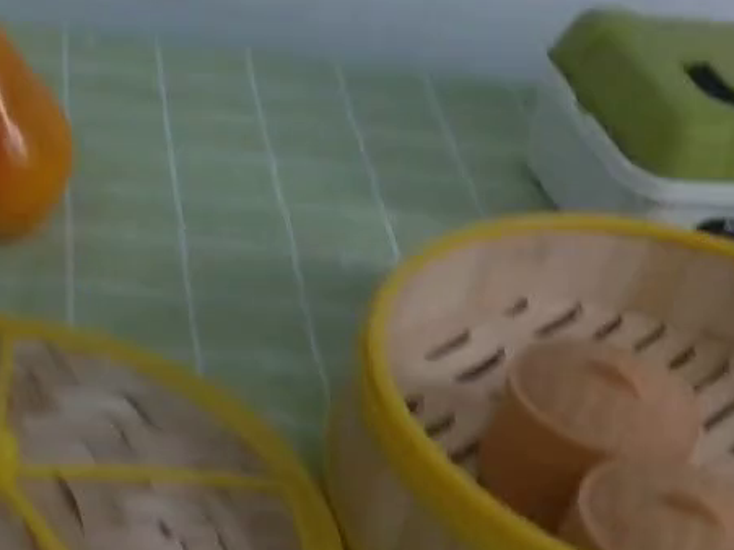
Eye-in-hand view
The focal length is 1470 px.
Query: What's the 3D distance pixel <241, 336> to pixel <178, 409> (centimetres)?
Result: 8.4 cm
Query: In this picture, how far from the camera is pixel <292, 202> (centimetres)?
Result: 65.6 cm
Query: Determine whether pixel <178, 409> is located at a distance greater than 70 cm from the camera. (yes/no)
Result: no
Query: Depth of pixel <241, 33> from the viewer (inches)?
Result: 30.5 in
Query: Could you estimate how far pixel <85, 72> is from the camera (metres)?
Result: 0.716 m
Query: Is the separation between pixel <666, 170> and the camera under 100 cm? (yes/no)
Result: yes
